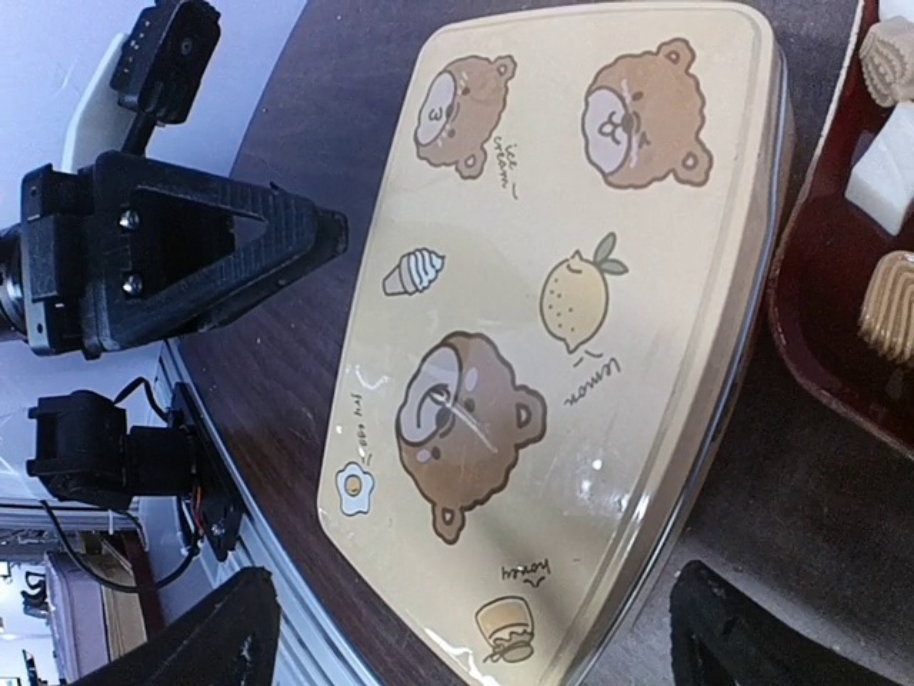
Operator: If the robot turns its camera a little to the left, does the shallow dark red tray at pixel (833, 246) move toward the middle of the view?
Robot: No.
Operator: On a centred gripper, which side is a bumper pad against the shallow dark red tray at pixel (833, 246) least needed, left or right?
Robot: Left.
